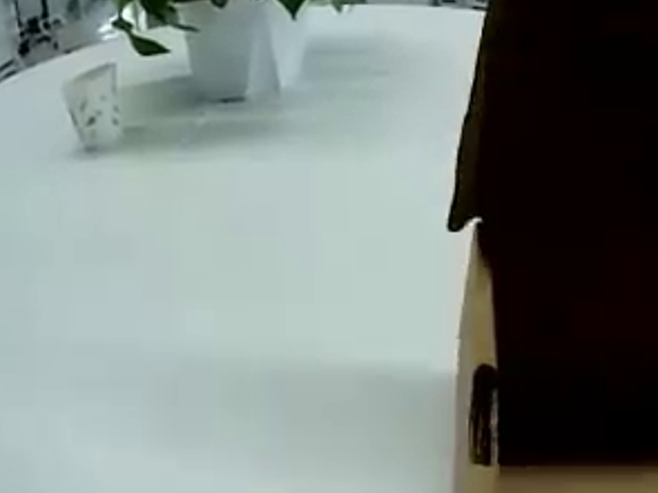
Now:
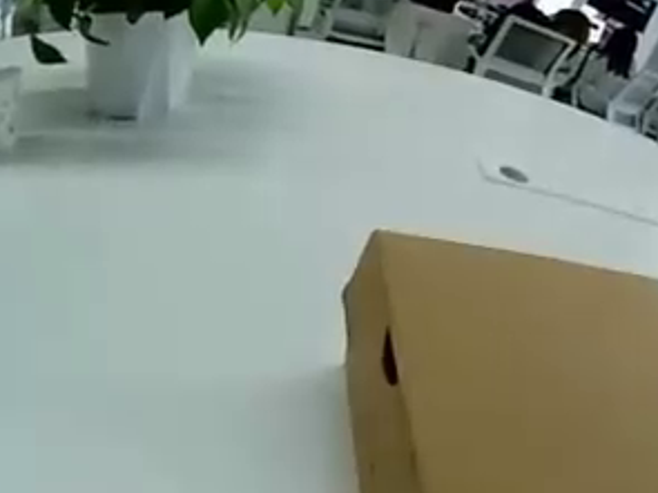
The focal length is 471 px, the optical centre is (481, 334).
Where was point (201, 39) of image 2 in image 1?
[293, 13]
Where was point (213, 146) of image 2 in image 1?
[325, 121]
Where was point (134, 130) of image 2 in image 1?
[245, 111]
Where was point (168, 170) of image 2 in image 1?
[274, 150]
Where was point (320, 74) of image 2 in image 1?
[450, 41]
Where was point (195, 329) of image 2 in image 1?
[277, 323]
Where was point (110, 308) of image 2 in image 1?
[192, 302]
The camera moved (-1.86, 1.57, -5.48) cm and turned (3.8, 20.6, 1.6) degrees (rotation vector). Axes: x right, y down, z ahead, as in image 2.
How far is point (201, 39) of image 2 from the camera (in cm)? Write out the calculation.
Match in image 1: (293, 13)
Lens distortion: too large to triangulate
Estimated depth ≈ 29.4 cm
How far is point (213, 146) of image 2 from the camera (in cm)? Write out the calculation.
Match in image 1: (325, 121)
Lens distortion: too large to triangulate
Estimated depth ≈ 38.5 cm
